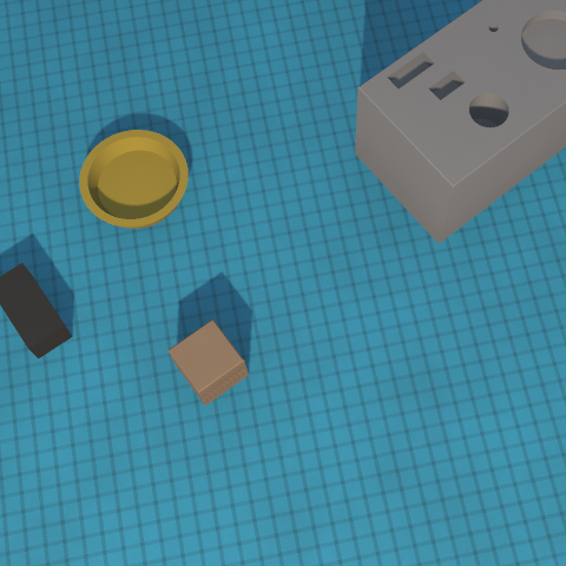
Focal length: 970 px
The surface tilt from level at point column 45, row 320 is 0 degrees.
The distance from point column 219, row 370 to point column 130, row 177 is 6 inches.
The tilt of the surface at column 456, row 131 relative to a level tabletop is 0 degrees.
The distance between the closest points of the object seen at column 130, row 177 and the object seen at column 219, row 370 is 3 inches.
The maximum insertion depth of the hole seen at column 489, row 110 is 1 inch.
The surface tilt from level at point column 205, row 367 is 0 degrees.
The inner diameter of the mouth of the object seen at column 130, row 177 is 2 inches.
